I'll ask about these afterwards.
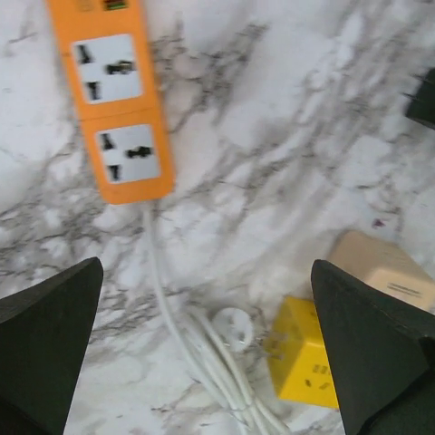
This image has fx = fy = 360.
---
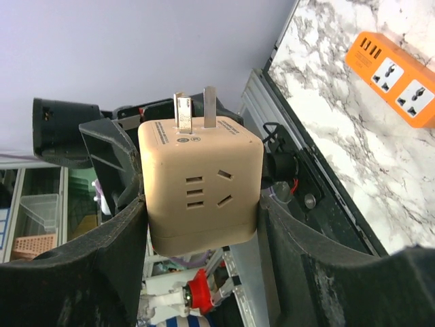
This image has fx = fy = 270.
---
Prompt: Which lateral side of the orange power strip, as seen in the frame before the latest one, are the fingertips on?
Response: Right

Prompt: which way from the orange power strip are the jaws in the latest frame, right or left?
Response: Left

